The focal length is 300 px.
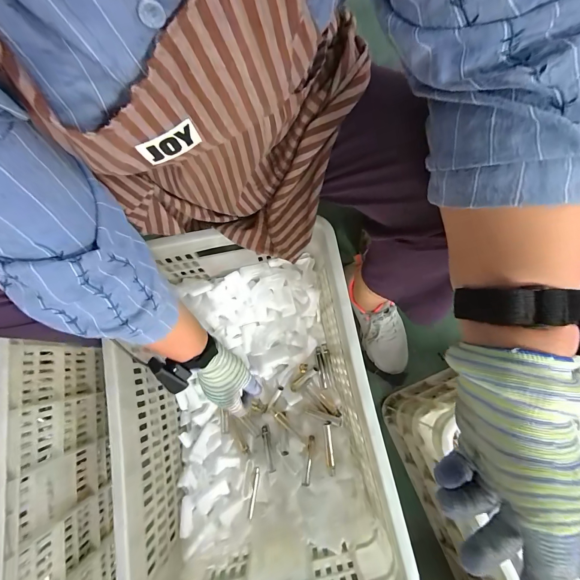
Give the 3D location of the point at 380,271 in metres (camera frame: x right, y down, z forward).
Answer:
(0.141, -0.030, 0.467)

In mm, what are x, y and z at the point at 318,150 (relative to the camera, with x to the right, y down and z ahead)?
(34, -165, 354)

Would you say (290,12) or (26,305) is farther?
(26,305)

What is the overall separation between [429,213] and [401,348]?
1.347ft

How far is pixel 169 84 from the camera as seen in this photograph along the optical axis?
0.668ft

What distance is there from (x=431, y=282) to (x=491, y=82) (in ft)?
0.88

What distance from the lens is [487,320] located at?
0.662 feet

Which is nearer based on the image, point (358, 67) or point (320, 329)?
point (358, 67)

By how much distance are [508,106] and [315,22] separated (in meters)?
0.15

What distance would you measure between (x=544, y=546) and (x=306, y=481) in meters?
0.39

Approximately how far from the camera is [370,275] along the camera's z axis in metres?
0.49

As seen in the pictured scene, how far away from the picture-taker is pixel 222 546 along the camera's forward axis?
49.7cm

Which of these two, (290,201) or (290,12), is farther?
(290,201)

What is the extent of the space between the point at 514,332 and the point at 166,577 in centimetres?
55.2

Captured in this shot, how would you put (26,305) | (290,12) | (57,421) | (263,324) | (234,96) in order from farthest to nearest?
(263,324), (57,421), (26,305), (234,96), (290,12)

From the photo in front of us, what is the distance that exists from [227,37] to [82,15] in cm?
8.0

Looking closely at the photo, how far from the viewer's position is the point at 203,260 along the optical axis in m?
0.54

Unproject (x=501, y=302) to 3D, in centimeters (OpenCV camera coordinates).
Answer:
(13.7, 0.8, 19.2)

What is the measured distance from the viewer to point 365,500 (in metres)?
0.49

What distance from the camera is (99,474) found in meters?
0.54

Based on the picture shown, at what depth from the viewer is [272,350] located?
610mm

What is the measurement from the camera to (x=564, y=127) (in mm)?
170

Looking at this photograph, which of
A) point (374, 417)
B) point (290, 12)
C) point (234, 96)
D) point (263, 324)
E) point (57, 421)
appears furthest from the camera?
point (263, 324)
